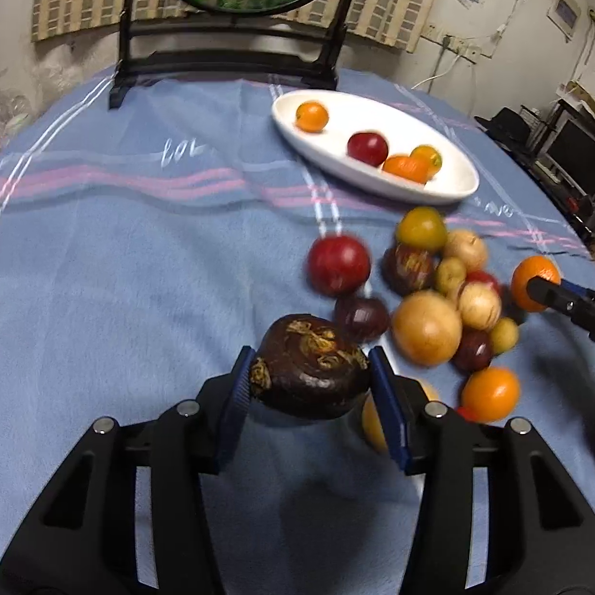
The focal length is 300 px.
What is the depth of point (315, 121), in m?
0.30
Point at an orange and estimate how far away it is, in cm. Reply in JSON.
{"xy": [525, 275], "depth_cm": 18.7}
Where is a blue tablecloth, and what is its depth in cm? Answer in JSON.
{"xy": [94, 284], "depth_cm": 14.3}
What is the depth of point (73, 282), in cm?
13.8
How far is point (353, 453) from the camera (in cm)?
12.4
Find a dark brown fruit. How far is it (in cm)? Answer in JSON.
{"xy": [311, 373], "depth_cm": 10.1}
